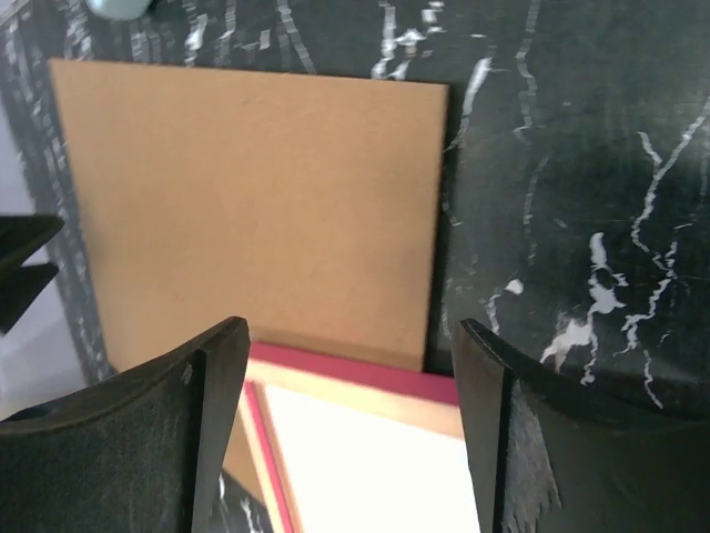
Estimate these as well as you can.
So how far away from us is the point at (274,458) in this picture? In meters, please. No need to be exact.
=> 0.30 m.
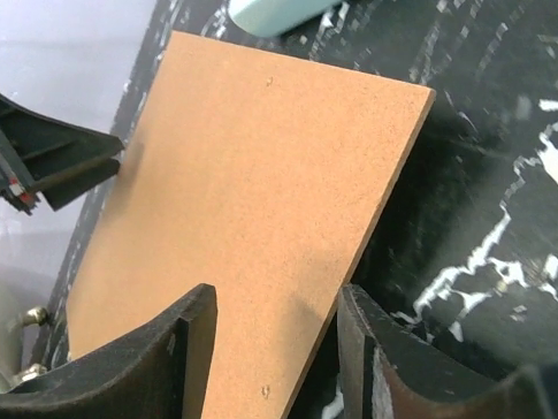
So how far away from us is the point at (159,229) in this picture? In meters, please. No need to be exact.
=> 0.32 m.
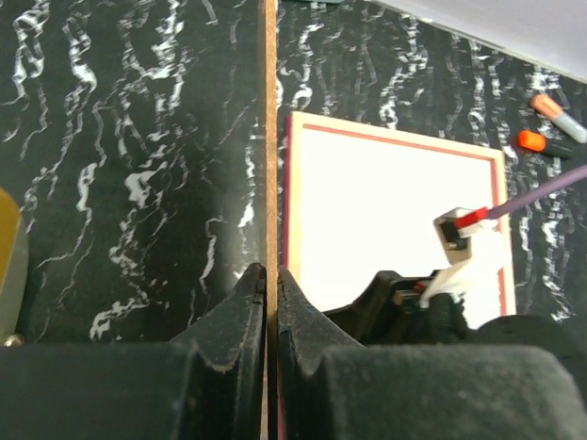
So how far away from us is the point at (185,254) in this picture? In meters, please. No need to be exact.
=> 0.44 m.
